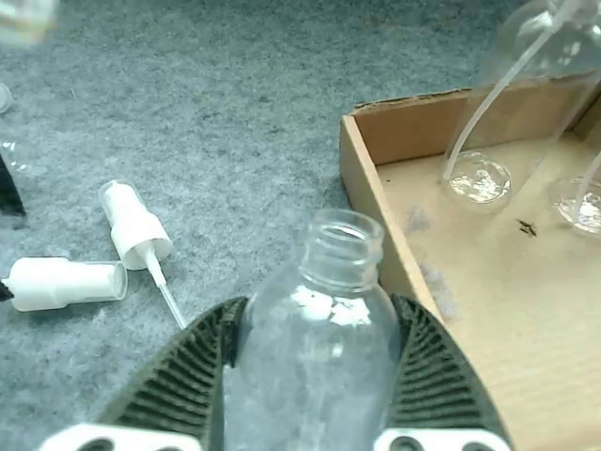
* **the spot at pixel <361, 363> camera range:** 3.6 inches
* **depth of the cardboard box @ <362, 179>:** 7.2 inches
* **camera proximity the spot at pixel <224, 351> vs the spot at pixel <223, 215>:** the spot at pixel <224, 351>
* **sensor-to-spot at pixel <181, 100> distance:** 10.2 inches
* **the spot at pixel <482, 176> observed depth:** 8.9 inches
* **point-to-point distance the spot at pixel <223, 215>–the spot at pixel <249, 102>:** 3.3 inches
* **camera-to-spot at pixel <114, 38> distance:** 11.5 inches
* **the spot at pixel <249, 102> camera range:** 10.2 inches
